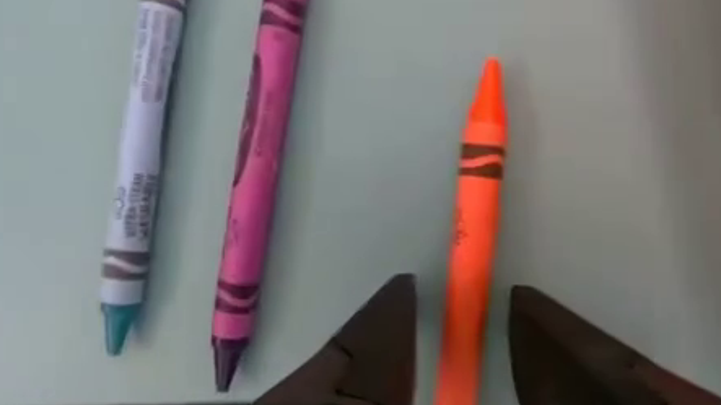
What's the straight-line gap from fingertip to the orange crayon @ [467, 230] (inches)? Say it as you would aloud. One inch
